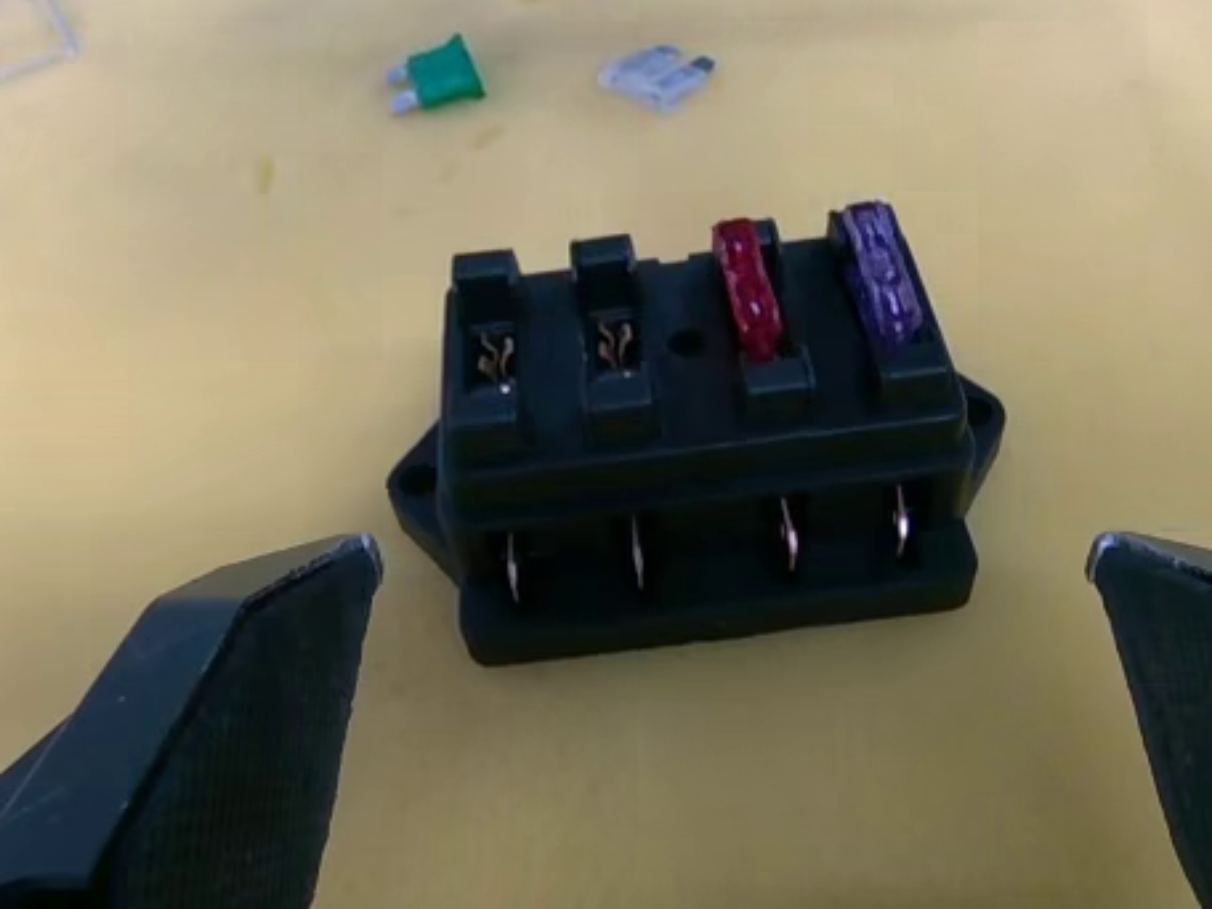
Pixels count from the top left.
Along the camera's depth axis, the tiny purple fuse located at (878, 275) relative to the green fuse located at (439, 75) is closer.
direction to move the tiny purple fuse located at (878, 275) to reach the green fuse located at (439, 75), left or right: left
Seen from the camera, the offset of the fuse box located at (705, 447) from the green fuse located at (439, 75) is 4.6 centimetres right, 7.4 centimetres down and 8.3 centimetres back.
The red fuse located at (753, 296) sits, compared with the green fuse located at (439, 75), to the right in the photo.
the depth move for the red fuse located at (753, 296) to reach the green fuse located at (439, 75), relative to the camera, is farther
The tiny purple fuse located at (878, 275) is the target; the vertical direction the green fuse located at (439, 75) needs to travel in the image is down.
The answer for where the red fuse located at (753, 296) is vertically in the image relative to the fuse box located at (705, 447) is up.
